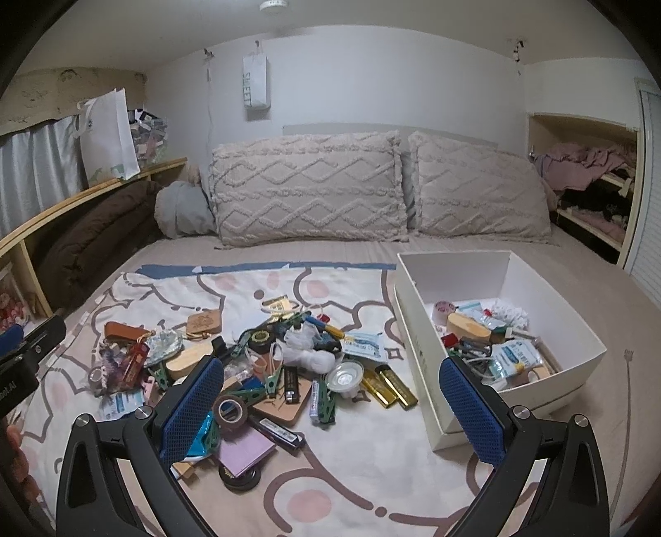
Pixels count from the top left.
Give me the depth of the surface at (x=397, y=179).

The depth of the surface at (x=397, y=179) is 805 mm.

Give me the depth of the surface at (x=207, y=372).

The depth of the surface at (x=207, y=372) is 92 mm.

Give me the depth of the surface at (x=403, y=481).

The depth of the surface at (x=403, y=481) is 212 mm.

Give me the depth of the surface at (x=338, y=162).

The depth of the surface at (x=338, y=162) is 763 mm.

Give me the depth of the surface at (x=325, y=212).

The depth of the surface at (x=325, y=212) is 797 mm.

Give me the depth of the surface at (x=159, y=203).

The depth of the surface at (x=159, y=203) is 776 mm.

